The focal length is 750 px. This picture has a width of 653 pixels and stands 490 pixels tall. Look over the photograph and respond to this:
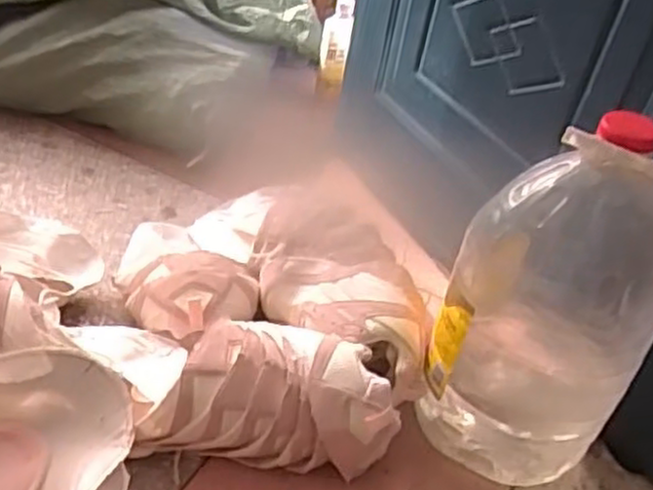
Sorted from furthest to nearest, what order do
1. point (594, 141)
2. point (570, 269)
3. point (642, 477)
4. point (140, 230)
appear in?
point (140, 230) → point (642, 477) → point (570, 269) → point (594, 141)

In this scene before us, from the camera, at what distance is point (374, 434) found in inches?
29.94

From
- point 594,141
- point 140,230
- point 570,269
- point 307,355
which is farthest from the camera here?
point 140,230

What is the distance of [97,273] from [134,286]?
0.086 metres

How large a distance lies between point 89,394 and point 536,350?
60.7 centimetres

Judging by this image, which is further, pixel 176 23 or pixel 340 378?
pixel 176 23

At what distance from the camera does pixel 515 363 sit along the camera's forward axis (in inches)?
35.84

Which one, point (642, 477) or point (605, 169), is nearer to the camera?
point (605, 169)

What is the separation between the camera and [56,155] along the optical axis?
1220mm

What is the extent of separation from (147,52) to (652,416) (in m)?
0.906

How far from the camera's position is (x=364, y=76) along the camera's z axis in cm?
125.3

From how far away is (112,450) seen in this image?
1.683 ft

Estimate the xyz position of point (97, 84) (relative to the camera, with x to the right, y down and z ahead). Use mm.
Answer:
(-379, -267, 1224)

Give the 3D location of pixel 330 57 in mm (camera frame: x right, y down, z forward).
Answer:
(4, -340, 1402)

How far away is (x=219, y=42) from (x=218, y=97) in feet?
0.322

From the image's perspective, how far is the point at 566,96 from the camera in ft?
2.813

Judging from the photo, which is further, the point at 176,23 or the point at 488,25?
the point at 176,23

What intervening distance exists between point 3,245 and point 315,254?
0.411 meters

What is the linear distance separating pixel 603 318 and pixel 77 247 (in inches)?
25.73

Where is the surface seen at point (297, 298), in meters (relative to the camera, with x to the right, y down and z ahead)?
(-0.036, 0.065, 0.899)

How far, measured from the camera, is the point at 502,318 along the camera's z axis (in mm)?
929

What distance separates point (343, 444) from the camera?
76.4 centimetres

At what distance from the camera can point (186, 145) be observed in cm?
127.2
